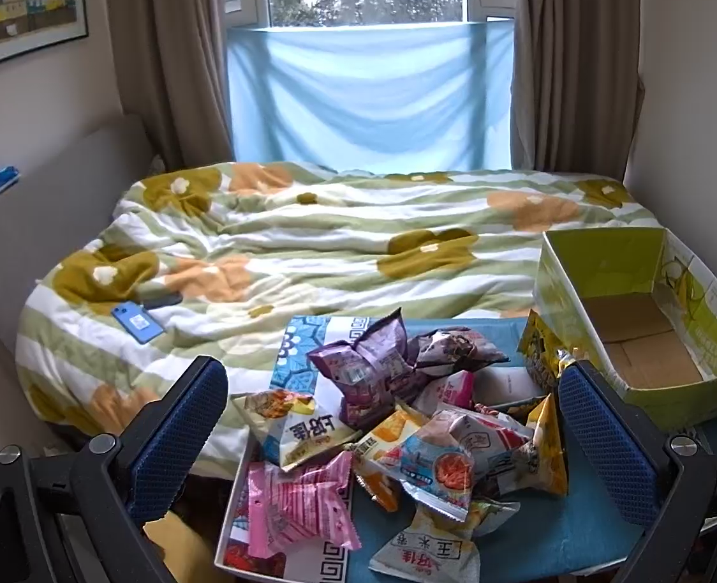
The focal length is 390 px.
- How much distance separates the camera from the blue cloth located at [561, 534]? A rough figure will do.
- 13 inches.
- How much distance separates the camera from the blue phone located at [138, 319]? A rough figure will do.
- 37 inches.
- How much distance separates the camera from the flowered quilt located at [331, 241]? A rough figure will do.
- 45 inches.
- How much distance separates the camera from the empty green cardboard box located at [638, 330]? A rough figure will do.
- 20 inches.
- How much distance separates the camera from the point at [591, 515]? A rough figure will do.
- 13 inches.
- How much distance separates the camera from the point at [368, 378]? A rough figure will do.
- 18 inches.
